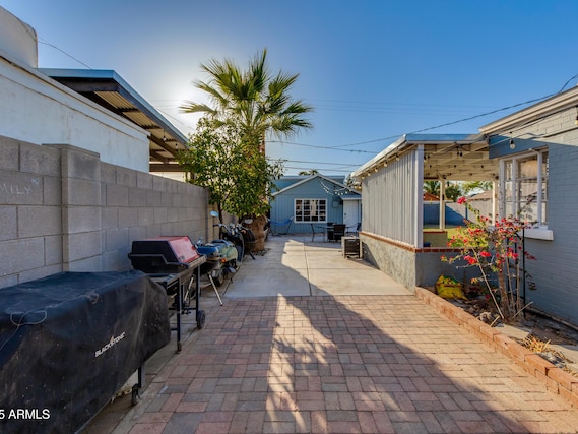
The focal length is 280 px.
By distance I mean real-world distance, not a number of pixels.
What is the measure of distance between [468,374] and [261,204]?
21.2 feet

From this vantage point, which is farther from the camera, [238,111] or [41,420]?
[238,111]

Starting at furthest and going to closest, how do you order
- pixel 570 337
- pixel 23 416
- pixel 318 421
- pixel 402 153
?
pixel 402 153
pixel 570 337
pixel 318 421
pixel 23 416

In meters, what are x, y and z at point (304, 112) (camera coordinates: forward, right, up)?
(8.63, 0.48, 3.20)

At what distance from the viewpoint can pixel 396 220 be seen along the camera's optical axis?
6069 millimetres

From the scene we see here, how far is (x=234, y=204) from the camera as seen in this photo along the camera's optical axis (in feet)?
24.0

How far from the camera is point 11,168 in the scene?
2207 millimetres

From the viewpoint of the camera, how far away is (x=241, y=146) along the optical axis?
24.5 ft

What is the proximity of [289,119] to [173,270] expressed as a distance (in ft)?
21.7

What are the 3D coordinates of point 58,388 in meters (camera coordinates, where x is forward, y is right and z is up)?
(1.46, -1.14, -0.85)

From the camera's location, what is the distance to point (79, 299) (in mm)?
1673

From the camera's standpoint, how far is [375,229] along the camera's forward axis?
7822 mm

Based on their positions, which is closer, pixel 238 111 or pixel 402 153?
pixel 402 153

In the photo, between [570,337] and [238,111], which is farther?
[238,111]

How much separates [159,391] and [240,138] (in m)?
6.51

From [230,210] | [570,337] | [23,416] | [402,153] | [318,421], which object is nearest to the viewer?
[23,416]

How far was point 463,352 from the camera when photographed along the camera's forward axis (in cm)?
301

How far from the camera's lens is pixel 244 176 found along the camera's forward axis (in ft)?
24.2

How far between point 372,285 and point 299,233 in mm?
11282

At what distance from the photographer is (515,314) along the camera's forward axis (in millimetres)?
3698

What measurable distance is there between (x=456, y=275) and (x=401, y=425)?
381 cm

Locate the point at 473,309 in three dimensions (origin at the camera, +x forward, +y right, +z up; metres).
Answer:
(4.14, 2.78, -1.39)

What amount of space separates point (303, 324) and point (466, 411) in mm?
2076
